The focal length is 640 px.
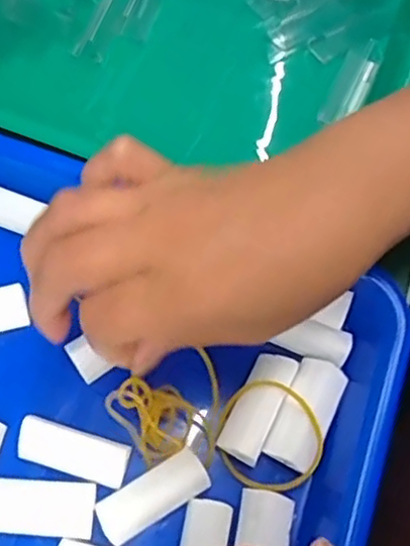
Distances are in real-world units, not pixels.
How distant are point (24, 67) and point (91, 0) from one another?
6.9 centimetres

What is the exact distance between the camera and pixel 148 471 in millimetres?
272

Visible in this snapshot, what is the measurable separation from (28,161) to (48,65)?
0.080 meters

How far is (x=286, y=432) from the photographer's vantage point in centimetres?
28.3

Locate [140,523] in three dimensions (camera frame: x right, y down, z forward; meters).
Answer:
(-0.027, 0.099, 0.266)

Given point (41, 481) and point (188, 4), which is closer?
point (41, 481)

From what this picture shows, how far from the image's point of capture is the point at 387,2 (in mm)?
390

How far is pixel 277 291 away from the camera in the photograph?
0.784ft

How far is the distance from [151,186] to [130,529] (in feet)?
0.448

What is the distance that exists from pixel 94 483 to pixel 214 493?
0.049m

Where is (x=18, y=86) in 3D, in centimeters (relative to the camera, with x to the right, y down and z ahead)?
(-10.3, -10.3, 33.9)

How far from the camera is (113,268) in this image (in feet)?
0.756

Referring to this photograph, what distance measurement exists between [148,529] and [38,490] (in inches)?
1.87

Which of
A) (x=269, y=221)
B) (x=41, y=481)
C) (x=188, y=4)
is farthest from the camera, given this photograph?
(x=188, y=4)

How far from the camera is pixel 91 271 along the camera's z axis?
0.761 feet

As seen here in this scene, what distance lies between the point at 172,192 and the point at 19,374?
0.376ft

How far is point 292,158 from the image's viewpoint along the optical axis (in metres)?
0.257

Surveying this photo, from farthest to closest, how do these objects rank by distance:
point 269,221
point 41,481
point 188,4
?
point 188,4 > point 41,481 > point 269,221

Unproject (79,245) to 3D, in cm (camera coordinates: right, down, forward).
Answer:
(-4.7, -1.0, 23.3)

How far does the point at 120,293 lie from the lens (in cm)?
23.3

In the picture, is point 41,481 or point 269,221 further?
point 41,481

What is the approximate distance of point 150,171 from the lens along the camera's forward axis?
254 mm
